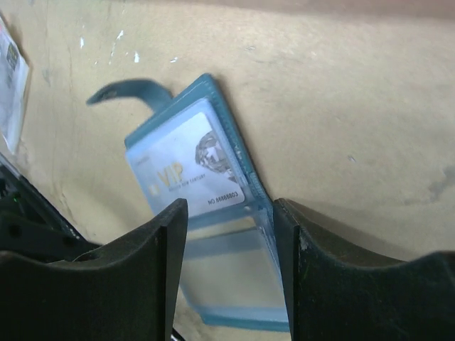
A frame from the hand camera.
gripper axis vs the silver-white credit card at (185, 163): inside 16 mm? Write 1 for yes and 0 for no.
0
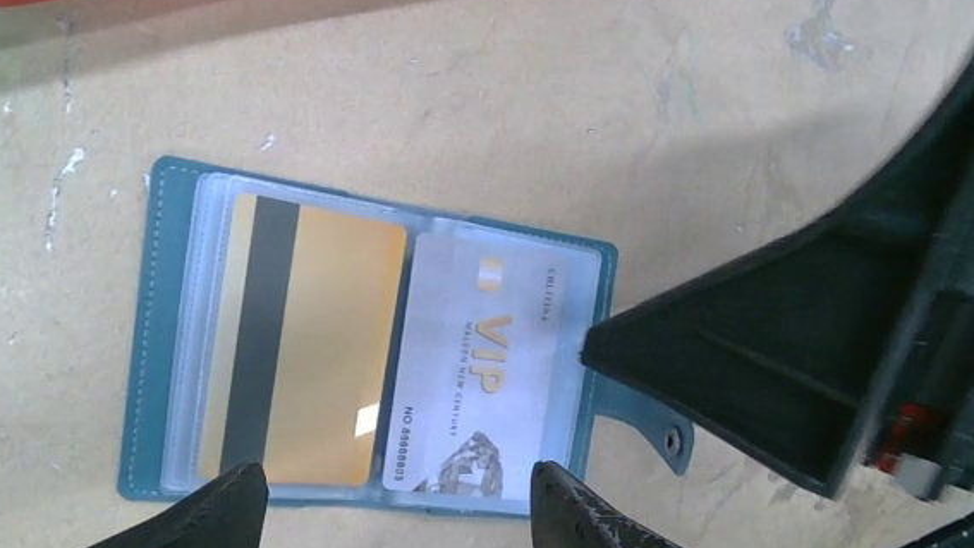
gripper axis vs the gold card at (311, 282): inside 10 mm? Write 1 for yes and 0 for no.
0
